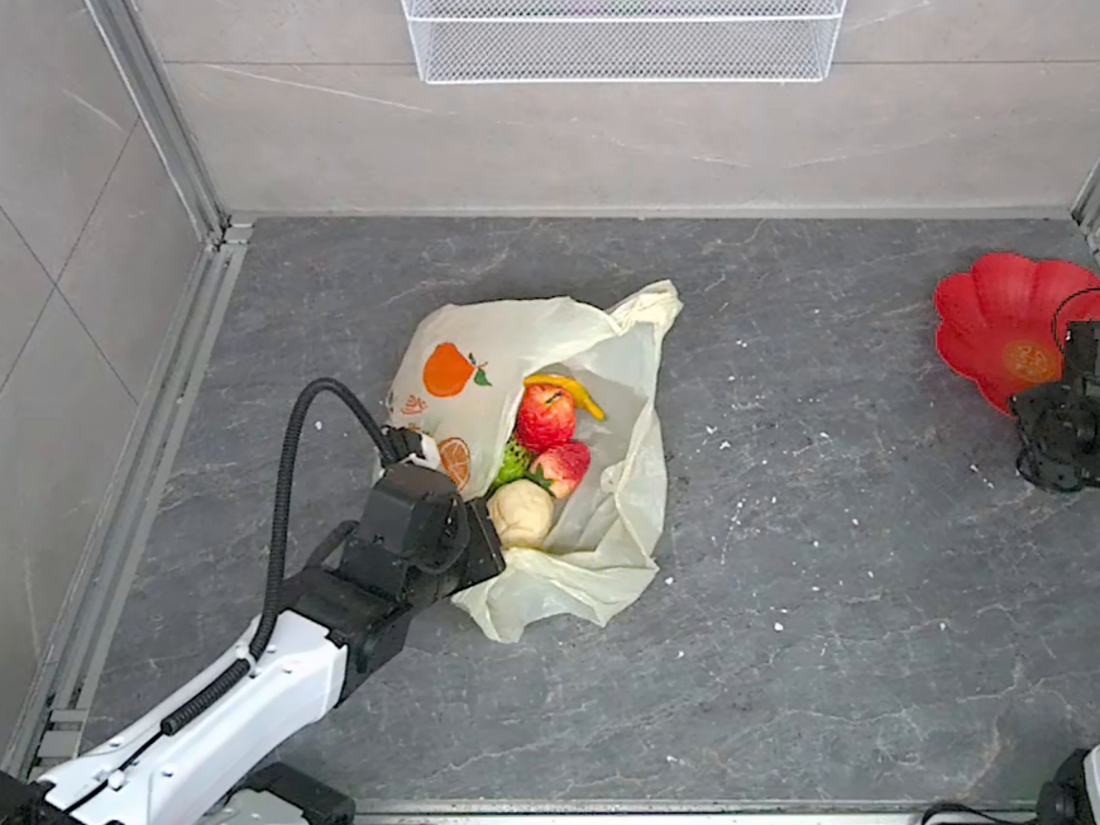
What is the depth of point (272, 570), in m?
0.599
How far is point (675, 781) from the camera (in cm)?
80.1
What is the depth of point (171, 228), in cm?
118.1
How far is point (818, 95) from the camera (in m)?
1.122
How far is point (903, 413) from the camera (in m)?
1.041
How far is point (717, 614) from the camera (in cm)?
89.8
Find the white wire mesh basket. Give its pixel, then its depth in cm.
(486, 5), 90.0 cm
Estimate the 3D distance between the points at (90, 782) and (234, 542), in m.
0.511
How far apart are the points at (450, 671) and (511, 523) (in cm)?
14.4
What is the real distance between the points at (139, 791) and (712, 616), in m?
0.554
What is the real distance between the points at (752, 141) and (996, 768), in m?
0.731
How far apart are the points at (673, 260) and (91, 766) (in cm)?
85.1
